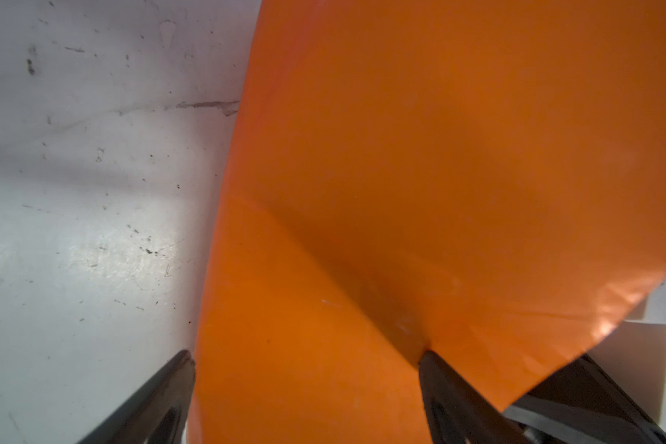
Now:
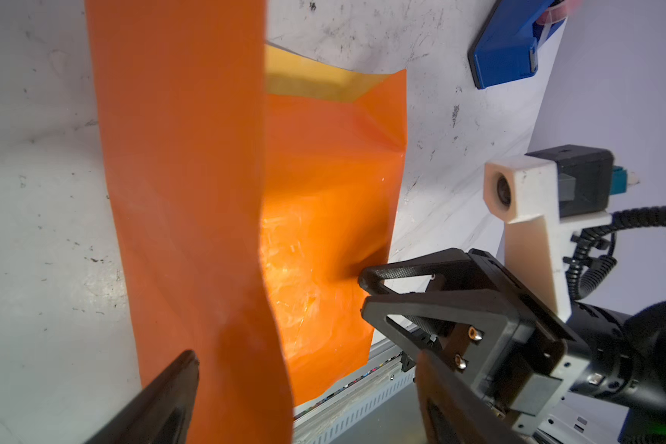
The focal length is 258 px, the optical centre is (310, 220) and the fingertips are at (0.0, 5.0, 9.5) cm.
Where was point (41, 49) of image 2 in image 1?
[154, 17]
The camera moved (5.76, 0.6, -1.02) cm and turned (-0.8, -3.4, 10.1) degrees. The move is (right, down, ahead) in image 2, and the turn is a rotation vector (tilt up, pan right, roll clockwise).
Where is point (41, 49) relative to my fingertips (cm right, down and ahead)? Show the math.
Same point in image 1: (154, 17)
Lens distortion: small
Corrected for the turn = (154, 17) rotated by (0.8, 3.4, -10.1) degrees = (141, 47)
Parallax in x = 141 - 41 = 100 px
Pixels from centre = 141 - 310 = -169 px
Depth = (focal length · move right - pixels from centre · move ahead) / parallax = (258 · 5.76 - (-169) · (-1.02)) / 100 = (1486.08 - 172.38) / 100 = 1313.7 / 100 = 13.1 cm
Right of the camera ≈ -13.7 cm
Down from the camera ≈ -8.1 cm
Offset = (right, down, depth) - fingertips = (-13.7, -8.1, 13.1) - (0.0, 5.0, 9.5) = (-13.7, -13.1, 3.6) cm
Between the fingers? no
